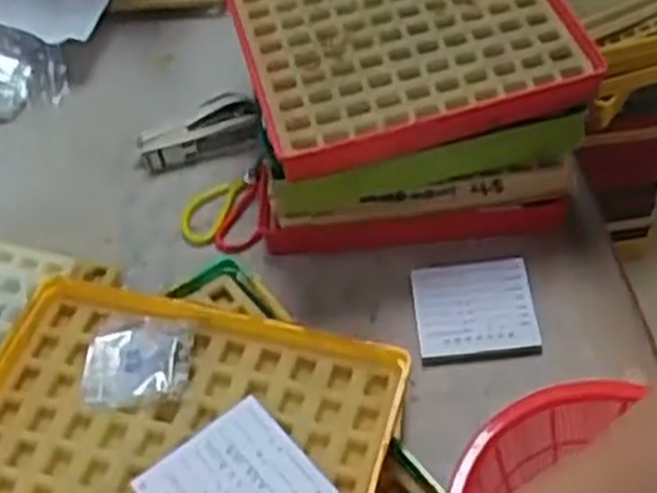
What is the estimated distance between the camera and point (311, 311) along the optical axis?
31.94 inches

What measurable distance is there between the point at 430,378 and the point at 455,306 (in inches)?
2.59

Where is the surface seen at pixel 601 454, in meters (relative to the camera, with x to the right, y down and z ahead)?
(0.104, 0.079, 0.354)

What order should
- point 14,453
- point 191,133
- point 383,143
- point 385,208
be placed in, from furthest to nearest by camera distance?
point 191,133 → point 385,208 → point 383,143 → point 14,453

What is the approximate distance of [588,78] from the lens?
2.317 ft

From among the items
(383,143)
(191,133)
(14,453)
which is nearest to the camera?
(14,453)

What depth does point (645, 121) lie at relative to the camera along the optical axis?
1388 mm

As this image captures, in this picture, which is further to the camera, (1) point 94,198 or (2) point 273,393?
(1) point 94,198

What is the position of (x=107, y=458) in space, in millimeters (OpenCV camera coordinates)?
(-142, 136, 627)

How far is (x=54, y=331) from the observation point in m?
0.68

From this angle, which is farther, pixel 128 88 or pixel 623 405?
pixel 128 88

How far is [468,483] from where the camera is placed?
60.4 centimetres

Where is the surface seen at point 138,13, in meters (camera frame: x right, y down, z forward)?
(-0.229, -0.283, 1.132)

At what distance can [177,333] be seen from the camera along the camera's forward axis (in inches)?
25.84

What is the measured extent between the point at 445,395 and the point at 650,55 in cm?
75.0

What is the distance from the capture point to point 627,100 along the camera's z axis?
133.7 centimetres

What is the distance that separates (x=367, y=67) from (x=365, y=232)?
0.14 meters

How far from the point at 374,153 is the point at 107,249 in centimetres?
32.6

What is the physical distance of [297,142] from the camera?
71.2 cm

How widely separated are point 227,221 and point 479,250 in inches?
9.10

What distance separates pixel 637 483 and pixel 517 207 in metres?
0.47

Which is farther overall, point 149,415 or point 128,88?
point 128,88

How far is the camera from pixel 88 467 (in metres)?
0.62
